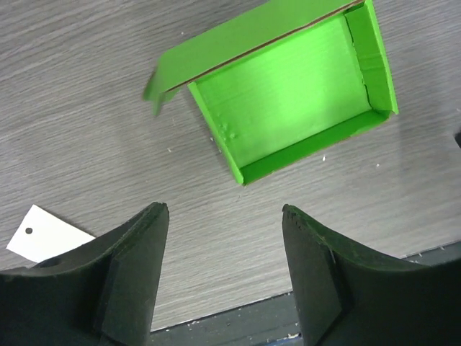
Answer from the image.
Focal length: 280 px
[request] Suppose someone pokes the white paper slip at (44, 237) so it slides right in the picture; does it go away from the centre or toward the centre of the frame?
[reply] toward the centre
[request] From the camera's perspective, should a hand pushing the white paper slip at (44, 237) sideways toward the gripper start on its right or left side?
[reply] left
